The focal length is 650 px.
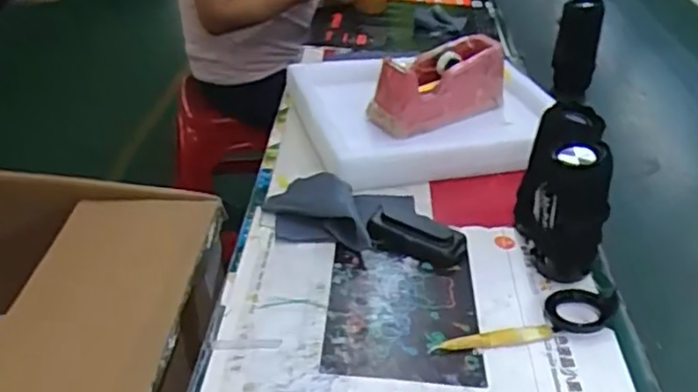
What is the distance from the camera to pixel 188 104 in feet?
5.62

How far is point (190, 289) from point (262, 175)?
174 millimetres

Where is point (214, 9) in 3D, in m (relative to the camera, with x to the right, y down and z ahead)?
(-0.296, -0.409, 1.427)

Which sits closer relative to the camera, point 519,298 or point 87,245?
point 519,298

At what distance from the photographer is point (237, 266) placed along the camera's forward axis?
2.260 feet

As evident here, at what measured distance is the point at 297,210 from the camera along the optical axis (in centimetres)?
73.2

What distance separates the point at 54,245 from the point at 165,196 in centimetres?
16.6

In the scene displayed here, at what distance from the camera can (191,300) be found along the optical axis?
74.6cm

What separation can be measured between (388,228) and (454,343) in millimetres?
165

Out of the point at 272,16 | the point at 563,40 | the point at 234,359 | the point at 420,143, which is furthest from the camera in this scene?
the point at 272,16

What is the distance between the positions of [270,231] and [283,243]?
2.4cm

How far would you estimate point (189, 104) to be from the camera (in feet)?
5.61

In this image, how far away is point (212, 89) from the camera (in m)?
1.63

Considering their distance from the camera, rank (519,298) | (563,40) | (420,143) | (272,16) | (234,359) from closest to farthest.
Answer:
(234,359) < (519,298) < (420,143) < (563,40) < (272,16)

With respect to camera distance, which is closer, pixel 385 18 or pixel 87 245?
pixel 87 245

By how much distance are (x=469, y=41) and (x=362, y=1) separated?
1.519 feet

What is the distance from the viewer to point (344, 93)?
1.02 metres

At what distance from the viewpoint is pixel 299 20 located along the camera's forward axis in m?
1.51

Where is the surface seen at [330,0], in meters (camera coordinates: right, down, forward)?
(-0.042, -0.431, 1.435)

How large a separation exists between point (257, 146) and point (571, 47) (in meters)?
0.85

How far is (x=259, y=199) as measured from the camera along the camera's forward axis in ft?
2.59

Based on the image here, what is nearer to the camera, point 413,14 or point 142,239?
point 142,239

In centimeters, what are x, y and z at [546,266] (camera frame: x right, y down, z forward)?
(20.5, 7.4, 67.7)
